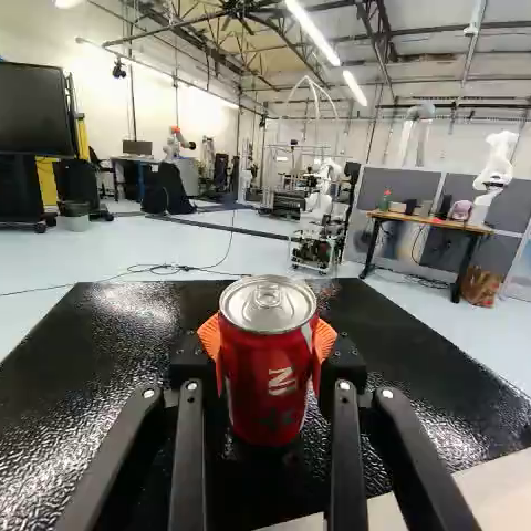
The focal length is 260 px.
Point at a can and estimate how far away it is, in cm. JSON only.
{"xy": [263, 373], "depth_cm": 15.5}
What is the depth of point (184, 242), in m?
3.56
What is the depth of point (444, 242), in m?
2.90
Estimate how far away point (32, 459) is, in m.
0.17
